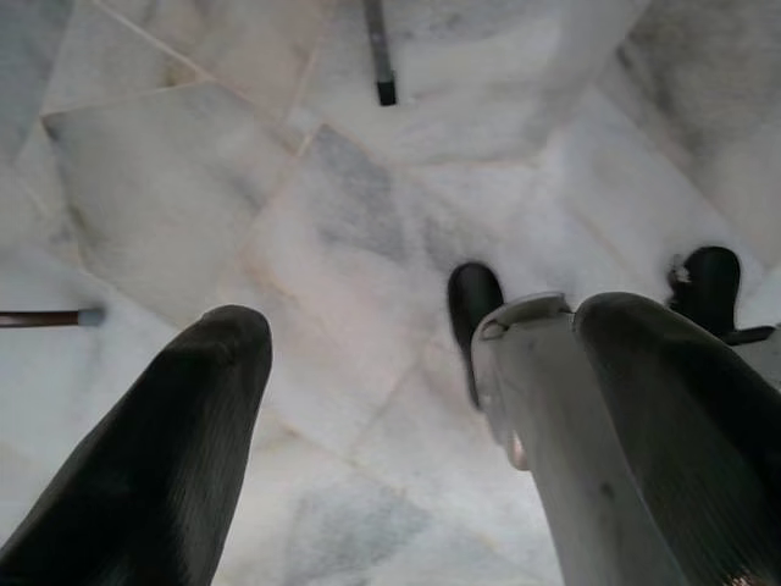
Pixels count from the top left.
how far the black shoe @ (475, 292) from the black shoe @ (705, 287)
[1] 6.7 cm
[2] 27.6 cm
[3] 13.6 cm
[2]
